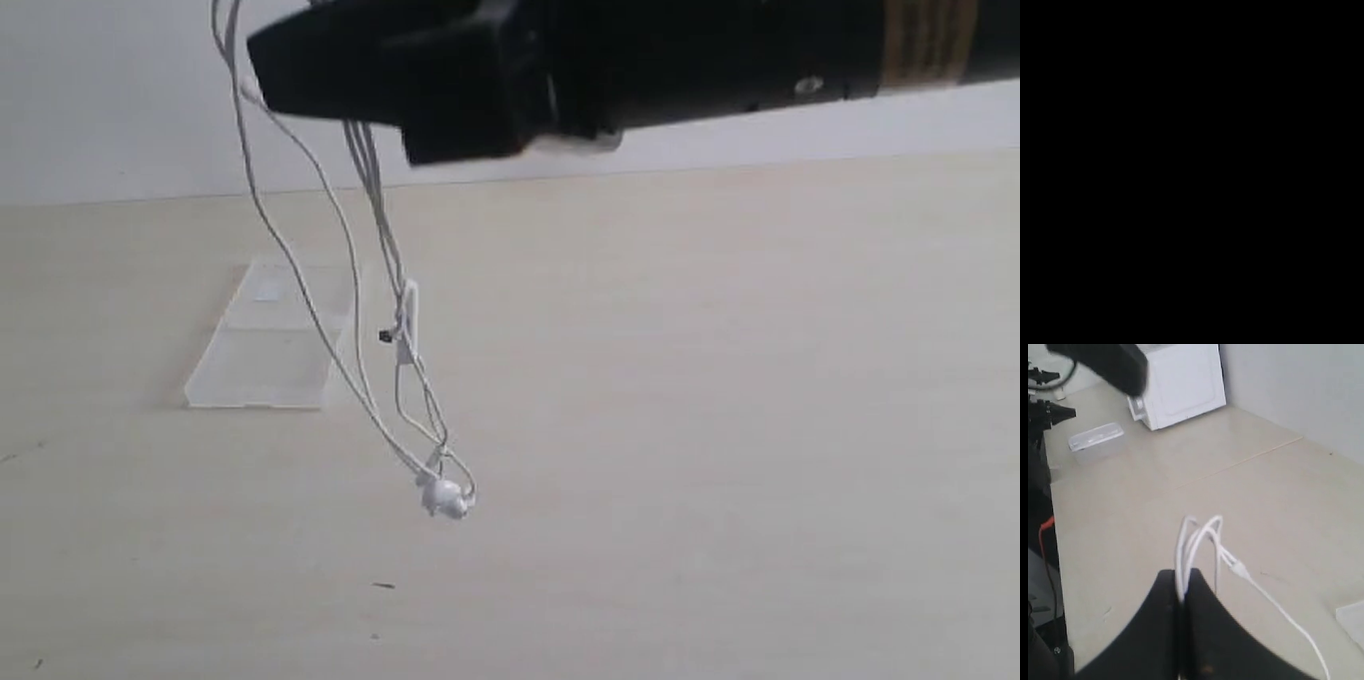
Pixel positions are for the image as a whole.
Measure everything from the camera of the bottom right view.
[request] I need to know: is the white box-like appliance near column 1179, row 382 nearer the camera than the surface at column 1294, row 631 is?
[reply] No.
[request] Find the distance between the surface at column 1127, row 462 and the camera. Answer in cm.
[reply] 106.3 cm.
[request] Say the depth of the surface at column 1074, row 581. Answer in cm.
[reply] 68.2 cm.
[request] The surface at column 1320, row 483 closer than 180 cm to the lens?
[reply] Yes.
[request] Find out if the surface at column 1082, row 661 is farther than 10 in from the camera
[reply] Yes.
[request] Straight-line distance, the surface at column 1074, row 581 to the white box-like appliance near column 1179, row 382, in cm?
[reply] 76.8 cm.
